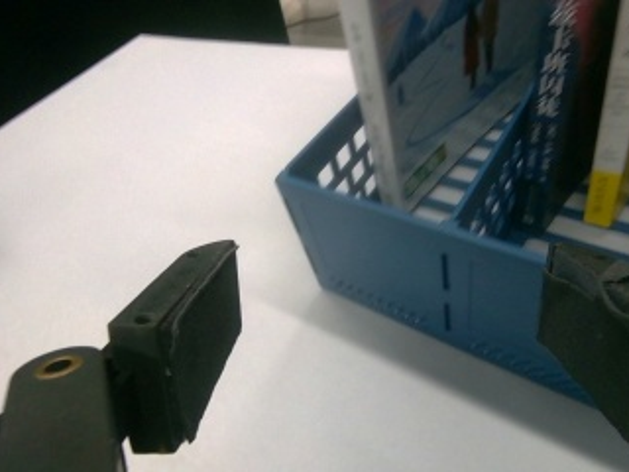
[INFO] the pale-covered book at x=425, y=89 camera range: 9.3 inches
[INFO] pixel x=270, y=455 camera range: 8.2 inches
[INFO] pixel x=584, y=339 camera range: 3.0 inches
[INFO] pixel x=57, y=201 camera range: 15.9 inches
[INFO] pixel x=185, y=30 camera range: 57.8 inches
